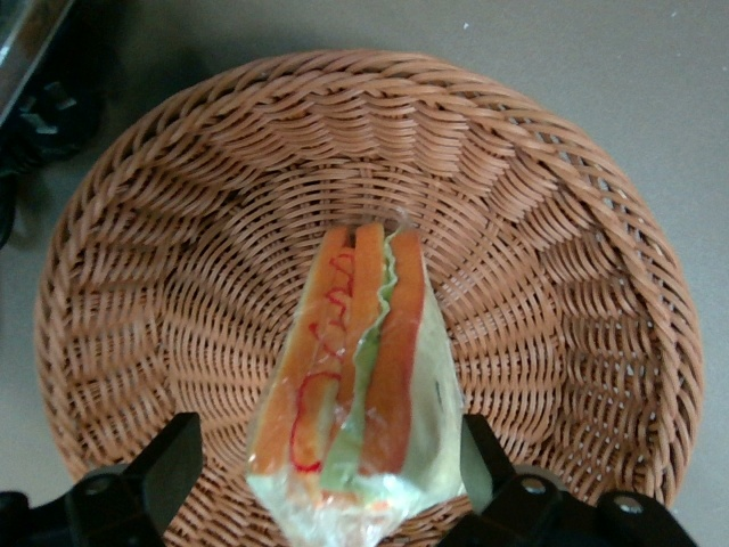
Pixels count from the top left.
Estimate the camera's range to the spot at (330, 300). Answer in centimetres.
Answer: 16.1 centimetres
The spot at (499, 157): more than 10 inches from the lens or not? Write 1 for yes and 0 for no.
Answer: 0
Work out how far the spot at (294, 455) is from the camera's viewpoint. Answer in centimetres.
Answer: 11.8 centimetres
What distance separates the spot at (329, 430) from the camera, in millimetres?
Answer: 120 millimetres
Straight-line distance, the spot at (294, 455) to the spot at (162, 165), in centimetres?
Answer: 13.4 centimetres
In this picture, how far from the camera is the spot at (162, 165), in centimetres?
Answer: 18.4 centimetres
